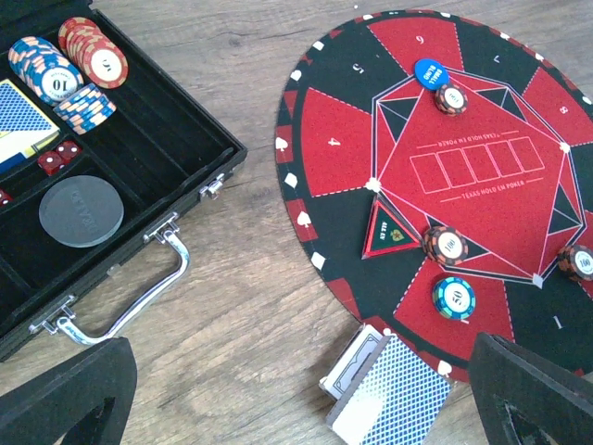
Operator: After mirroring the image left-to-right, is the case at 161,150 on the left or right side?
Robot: Right
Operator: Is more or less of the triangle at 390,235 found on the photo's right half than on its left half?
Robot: More
